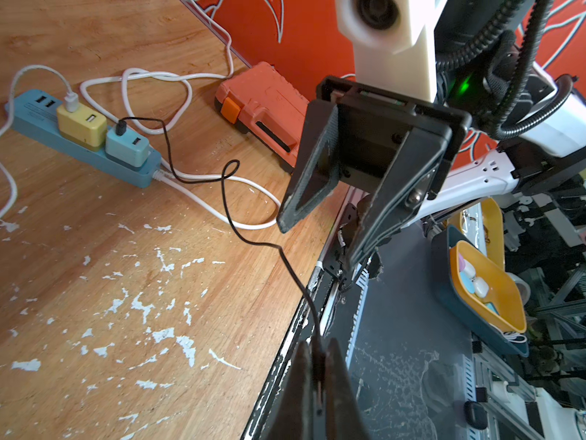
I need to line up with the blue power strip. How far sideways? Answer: left 34.6 centimetres
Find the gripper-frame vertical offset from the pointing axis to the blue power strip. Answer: up 5.1 centimetres
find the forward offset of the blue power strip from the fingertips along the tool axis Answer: 25.9 centimetres
